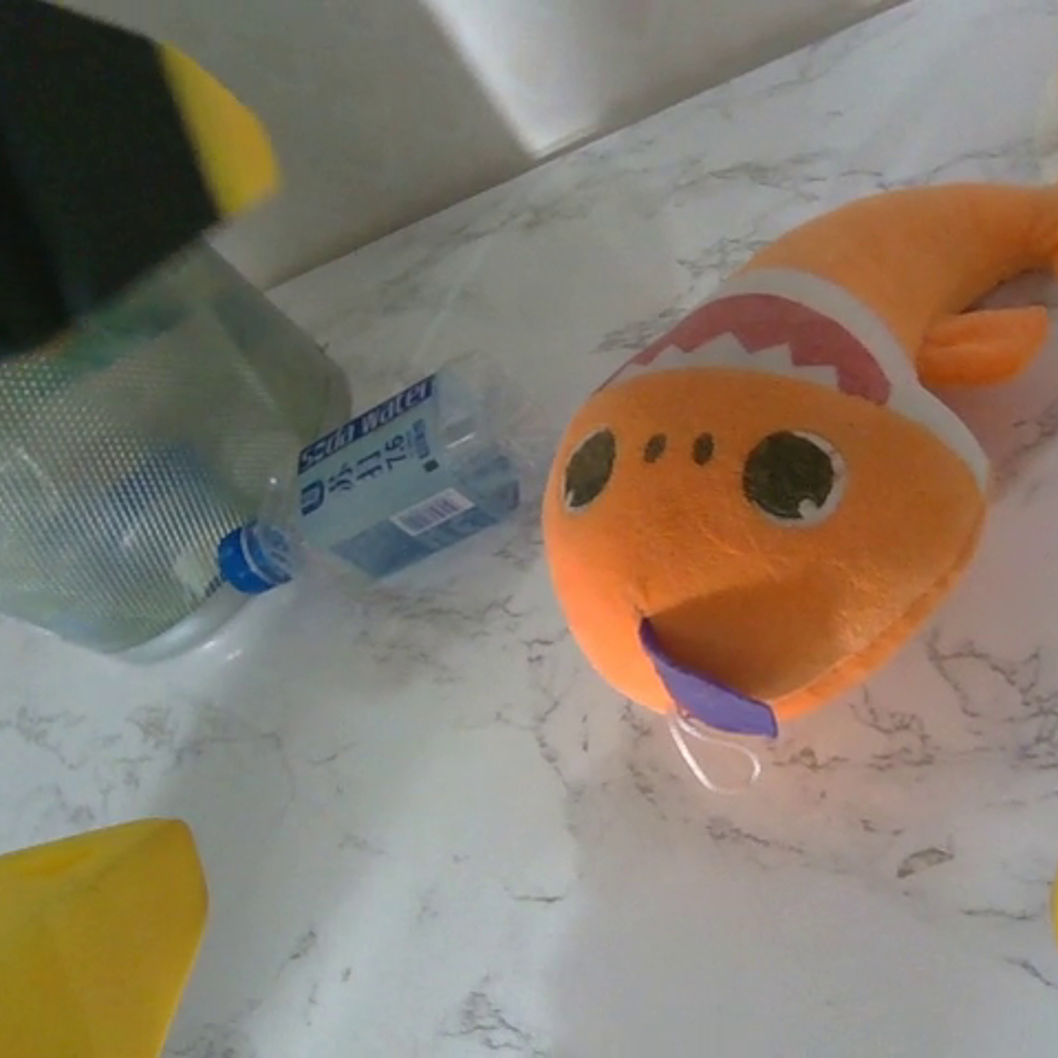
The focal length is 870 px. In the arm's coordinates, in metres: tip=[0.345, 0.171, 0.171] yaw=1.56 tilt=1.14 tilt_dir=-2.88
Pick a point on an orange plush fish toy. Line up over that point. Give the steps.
Orange plush fish toy: at (768, 519)
Where the gripper would land: (968, 1035)
Gap right in the image ≈ -0.003 m
Gap up in the image ≈ 0.093 m
Image right, in the arm's axes = (cos(yaw), sin(yaw)) = (cos(1.56), sin(1.56)) = (0.011, 1.000)
Image up, in the arm's axes = (-sin(yaw), cos(yaw)) = (-1.000, 0.011)
Move = gap right × image right + gap up × image up = -0.003 × (0.011, 1.000) + 0.093 × (-1.000, 0.011) = (-0.093, -0.002) m
Target = tip + move = (0.345, 0.171) + (-0.093, -0.002) = (0.252, 0.169) m
Length of the move = √((-0.093)² + (-0.002)²) = 0.093 m
Lined up already (within 0.02 m)? 0.093 ≥ 0.02, so no
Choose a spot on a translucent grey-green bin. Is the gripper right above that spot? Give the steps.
Translucent grey-green bin: at (98, 488)
Where the gripper would land: (968, 1035)
Gap right in the image ≈ -0.282 m
Gap up in the image ≈ 0.203 m
Image right, in the arm's axes = (cos(yaw), sin(yaw)) = (cos(1.56), sin(1.56)) = (0.011, 1.000)
Image up, in the arm's axes = (-sin(yaw), cos(yaw)) = (-1.000, 0.011)
Move = gap right × image right + gap up × image up = -0.282 × (0.011, 1.000) + 0.203 × (-1.000, 0.011) = (-0.206, -0.280) m
Target = tip + move = (0.345, 0.171) + (-0.206, -0.280) = (0.139, -0.109) m
Length of the move = √((-0.206)² + (-0.280)²) = 0.348 m
Lined up (within 0.02 m)? 0.348 ≥ 0.02, so no
